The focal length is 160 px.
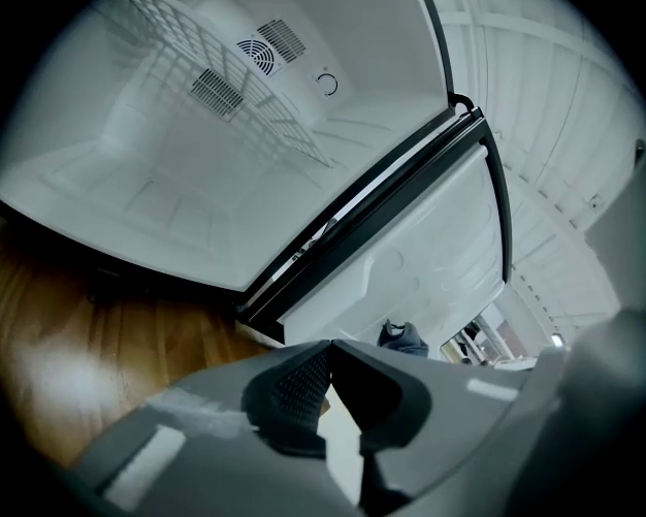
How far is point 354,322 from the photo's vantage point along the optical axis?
23.3cm

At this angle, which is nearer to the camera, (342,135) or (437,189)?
(437,189)

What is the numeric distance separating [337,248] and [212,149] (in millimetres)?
298

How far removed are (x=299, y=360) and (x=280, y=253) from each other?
0.148 m

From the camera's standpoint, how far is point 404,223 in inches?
6.13

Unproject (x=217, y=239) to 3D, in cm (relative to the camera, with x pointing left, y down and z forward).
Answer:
(17.7, -3.2, 23.2)

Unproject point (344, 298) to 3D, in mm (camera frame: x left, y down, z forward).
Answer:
(-21, 40, 150)

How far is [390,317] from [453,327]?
0.205 m

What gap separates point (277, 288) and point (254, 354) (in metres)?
0.119

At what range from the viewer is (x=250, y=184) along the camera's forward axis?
0.302 m

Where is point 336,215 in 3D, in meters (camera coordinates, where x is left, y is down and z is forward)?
(-0.016, -0.051, 0.178)

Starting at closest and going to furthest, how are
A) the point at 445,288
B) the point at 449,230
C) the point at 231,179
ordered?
the point at 449,230
the point at 445,288
the point at 231,179

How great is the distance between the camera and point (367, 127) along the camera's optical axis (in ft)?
0.596

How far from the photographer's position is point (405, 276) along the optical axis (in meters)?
0.205

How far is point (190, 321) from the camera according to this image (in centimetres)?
16.2

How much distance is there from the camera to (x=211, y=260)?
0.197 meters

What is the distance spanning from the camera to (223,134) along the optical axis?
0.214m

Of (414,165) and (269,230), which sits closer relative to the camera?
(414,165)

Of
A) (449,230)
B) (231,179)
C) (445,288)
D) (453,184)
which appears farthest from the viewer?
(231,179)

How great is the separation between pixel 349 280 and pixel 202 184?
33.3 centimetres

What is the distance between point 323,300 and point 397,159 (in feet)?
0.644

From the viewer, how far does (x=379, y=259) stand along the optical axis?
7.40 inches

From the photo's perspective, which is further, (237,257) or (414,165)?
(237,257)
